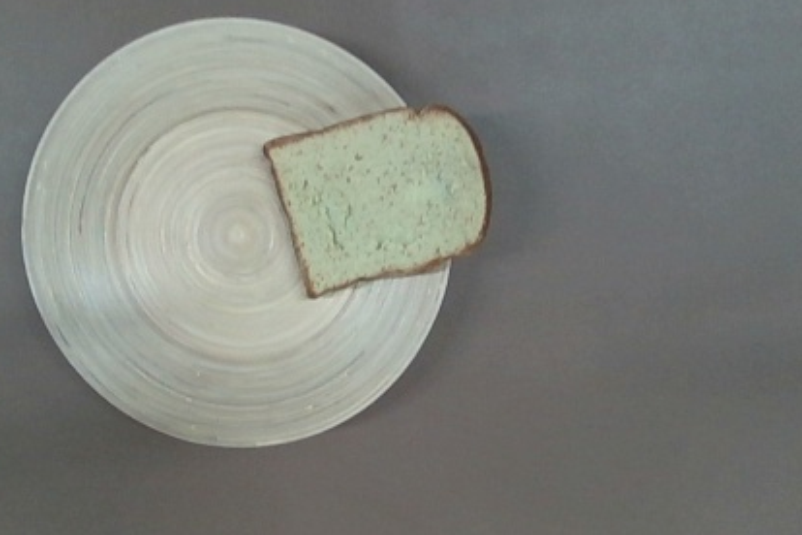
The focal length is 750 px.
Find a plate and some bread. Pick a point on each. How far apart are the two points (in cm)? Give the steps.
Plate: pixel (181, 235), depth: about 55.5 cm
Bread: pixel (384, 196), depth: about 50.2 cm
Difference across the image: about 14.7 cm
Depth difference = 55.5 - 50.2 = 5.3 cm
Total distance = sqrt(difference across the image^2 + depth difference^2) = sqrt(14.7^2 + 5.3^2) = 15.6 cm
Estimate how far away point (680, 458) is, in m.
0.569
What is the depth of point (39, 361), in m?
0.586
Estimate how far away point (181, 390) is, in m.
0.555
